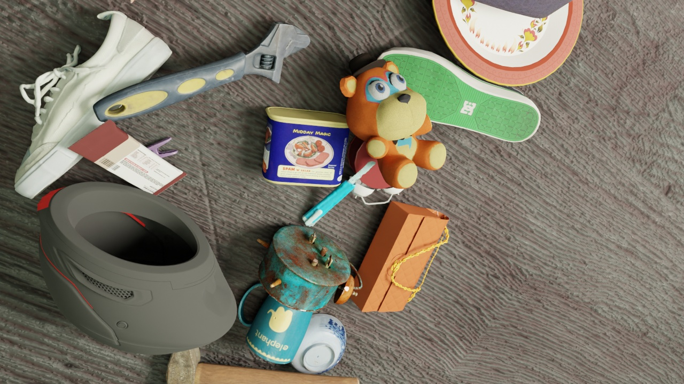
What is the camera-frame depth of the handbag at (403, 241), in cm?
76.9
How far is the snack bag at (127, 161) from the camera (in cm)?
59.8
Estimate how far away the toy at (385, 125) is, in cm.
62.7
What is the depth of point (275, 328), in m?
0.706
